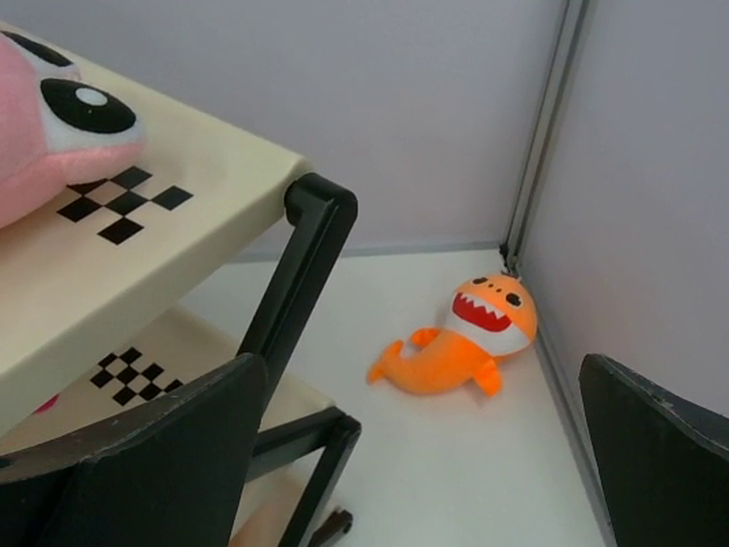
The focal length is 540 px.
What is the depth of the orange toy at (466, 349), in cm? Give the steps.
True size ≈ 18.9 cm
Edges: (413, 394), (530, 296)
Apparent size = √((530 − 413)² + (394 − 296)²) = 153 px
Depth = focal length × true size ÷ apparent size = 540 × 18.9 ÷ 153 = 66.7 cm
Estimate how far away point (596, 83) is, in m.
0.62
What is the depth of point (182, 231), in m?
0.20
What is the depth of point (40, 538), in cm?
6.3
